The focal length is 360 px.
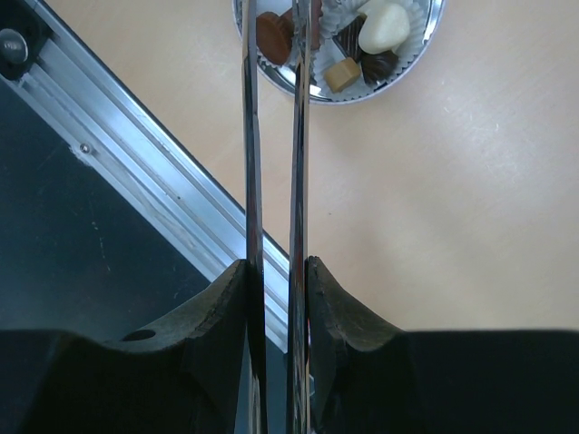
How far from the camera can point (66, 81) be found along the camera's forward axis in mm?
338

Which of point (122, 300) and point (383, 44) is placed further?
point (122, 300)

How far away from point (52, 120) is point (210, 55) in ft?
0.59

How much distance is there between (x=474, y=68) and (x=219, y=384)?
290 mm

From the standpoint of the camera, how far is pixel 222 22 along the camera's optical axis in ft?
0.96

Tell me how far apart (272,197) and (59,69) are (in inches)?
9.18

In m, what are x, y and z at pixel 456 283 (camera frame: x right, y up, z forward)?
(0.161, -0.064, 0.343)

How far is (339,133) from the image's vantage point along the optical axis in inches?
12.19

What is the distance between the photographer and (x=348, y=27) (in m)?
0.25

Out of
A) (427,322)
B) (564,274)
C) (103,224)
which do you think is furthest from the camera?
(103,224)

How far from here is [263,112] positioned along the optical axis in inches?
12.39

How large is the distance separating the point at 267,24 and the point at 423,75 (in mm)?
127

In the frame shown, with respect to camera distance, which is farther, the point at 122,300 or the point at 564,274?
the point at 122,300

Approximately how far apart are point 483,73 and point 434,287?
194 mm

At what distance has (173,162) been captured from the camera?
35.1 cm

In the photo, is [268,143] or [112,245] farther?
[112,245]

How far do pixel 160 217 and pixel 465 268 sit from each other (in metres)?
0.31

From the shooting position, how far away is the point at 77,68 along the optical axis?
0.33 m

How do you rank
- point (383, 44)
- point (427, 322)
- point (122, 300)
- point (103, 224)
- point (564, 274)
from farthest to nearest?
point (122, 300)
point (103, 224)
point (427, 322)
point (564, 274)
point (383, 44)

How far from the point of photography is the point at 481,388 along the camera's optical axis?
0.03 metres

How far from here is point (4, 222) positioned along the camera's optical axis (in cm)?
41.5

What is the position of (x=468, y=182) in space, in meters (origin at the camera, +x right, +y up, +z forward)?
(0.153, 0.030, 0.304)

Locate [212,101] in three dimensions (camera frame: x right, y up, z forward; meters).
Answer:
(-0.069, 0.103, 0.320)
